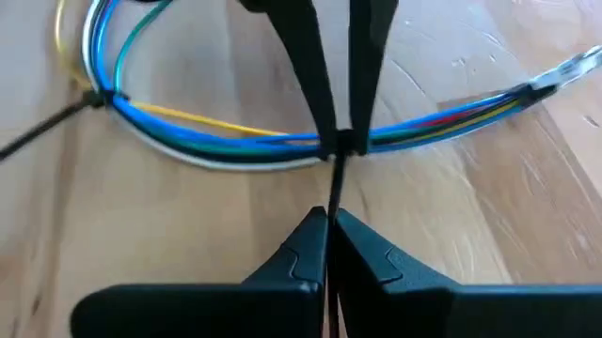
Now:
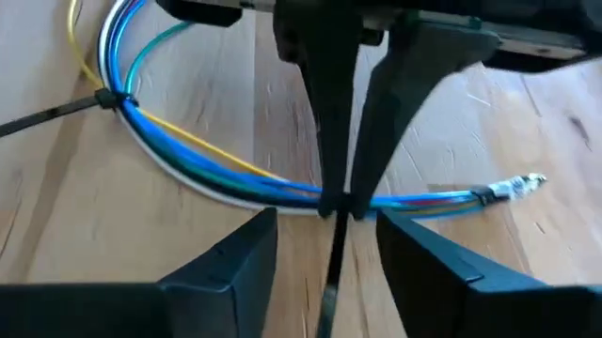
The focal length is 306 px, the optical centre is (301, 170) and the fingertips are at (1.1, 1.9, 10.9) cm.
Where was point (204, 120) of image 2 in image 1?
[191, 96]
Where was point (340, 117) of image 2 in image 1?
[309, 54]
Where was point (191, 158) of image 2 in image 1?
[185, 135]
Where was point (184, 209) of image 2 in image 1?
[185, 184]
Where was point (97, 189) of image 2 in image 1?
[104, 187]
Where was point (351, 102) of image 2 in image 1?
[319, 37]
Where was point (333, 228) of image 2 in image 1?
[331, 172]
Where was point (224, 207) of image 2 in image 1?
[224, 174]
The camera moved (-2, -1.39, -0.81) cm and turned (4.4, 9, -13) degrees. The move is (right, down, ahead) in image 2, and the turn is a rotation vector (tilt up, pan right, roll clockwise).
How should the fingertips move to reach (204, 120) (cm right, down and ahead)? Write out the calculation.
Match in image 1: (191, 96)
Lens distortion: small
Corrected for the turn = (191, 96) rotated by (-4.4, -9, 13) degrees = (155, 87)
Parallax in x = 155 - 204 = -49 px
Pixels from centre = 155 - 301 = -146 px
Depth = (focal length * move right - pixels from centre * move ahead) / parallax = (306 * (-2) - (-146) * (-0.81)) / (-49) = (-612 - 118.26) / (-49) = -730.26 / (-49) = 14.9 cm
Right of the camera = (x - centre x) * depth / focal length = (204 - 301) * 14.9 / 306 = -4.7 cm
Down from the camera = (y - centre y) * depth / focal length = (120 - 170) * 14.9 / 306 = -2.4 cm
Offset = (right, down, depth) - fingertips = (-4.7, -2.4, 14.9) - (1.1, 1.9, 10.9) = (-5.8, -4.3, 4.0) cm
Between the fingers? no
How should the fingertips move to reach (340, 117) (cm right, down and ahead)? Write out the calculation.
Match in image 1: (309, 54)
Lens distortion: small
Corrected for the turn = (309, 54) rotated by (-4.4, -9, 13) degrees = (284, 79)
Parallax in x = 284 - 340 = -56 px
Pixels from centre = 284 - 301 = -17 px
Depth = (focal length * move right - pixels from centre * move ahead) / parallax = (306 * (-2) - (-17) * (-0.81)) / (-56) = (-612 - 13.77) / (-56) = -625.77 / (-56) = 11.2 cm
Right of the camera = (x - centre x) * depth / focal length = (340 - 301) * 11.2 / 306 = 1.4 cm
Down from the camera = (y - centre y) * depth / focal length = (117 - 170) * 11.2 / 306 = -1.9 cm
Offset = (right, down, depth) - fingertips = (1.4, -1.9, 11.2) - (1.1, 1.9, 10.9) = (0.3, -3.8, 0.3) cm
Between the fingers? no
